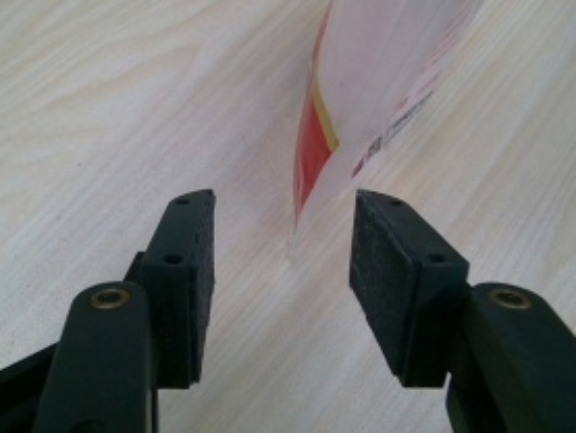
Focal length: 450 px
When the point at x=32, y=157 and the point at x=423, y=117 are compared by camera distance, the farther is the point at x=423, y=117.
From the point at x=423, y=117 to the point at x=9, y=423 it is 18.7 centimeters.
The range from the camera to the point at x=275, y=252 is 16.3 centimeters.
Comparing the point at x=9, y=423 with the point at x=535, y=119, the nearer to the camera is the point at x=9, y=423.
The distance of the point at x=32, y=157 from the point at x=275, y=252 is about 9.8 centimeters.
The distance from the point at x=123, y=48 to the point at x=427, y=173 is 13.9 centimeters.
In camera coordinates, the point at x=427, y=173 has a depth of 18.9 centimeters.
